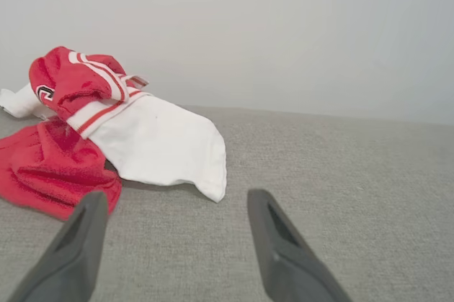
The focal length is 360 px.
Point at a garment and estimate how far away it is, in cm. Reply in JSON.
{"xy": [41, 168], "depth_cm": 24.5}
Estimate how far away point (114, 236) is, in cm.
24.1
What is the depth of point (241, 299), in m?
0.204
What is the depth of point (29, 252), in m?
0.230
